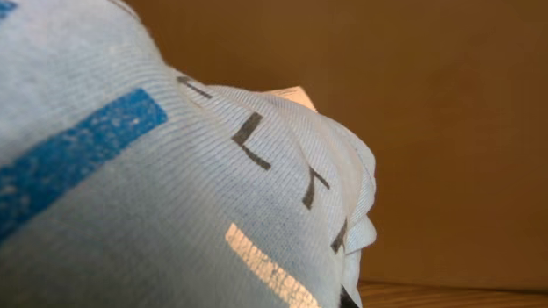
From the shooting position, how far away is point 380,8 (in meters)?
0.149

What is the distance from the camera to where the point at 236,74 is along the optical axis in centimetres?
17.5

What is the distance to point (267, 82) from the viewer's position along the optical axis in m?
0.179

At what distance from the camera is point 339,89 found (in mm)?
185

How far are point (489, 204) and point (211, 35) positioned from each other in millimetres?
304

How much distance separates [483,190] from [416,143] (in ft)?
0.352

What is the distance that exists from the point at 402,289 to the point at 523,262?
0.539ft

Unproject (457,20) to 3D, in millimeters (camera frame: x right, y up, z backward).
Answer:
(99, 72, -153)

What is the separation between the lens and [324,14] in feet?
0.494

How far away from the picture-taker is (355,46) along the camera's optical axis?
0.163 meters

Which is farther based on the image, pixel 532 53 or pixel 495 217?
pixel 495 217

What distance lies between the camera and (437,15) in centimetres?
15.1

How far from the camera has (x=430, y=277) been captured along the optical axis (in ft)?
1.398

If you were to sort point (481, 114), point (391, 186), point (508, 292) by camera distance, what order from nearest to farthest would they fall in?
point (481, 114) < point (391, 186) < point (508, 292)

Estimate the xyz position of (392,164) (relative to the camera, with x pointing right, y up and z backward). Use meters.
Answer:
(0.098, -0.009, -0.236)

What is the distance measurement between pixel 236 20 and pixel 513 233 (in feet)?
1.255

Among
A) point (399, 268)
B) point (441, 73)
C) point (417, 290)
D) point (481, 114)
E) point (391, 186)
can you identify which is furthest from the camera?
point (417, 290)

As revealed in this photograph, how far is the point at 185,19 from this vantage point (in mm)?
151

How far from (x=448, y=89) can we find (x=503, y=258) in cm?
33.0

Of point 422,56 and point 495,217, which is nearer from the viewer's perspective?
point 422,56

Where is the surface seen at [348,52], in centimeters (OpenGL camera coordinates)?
(4.3, 5.9, -16.6)

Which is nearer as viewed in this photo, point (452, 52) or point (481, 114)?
point (452, 52)

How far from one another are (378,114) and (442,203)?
14.5cm
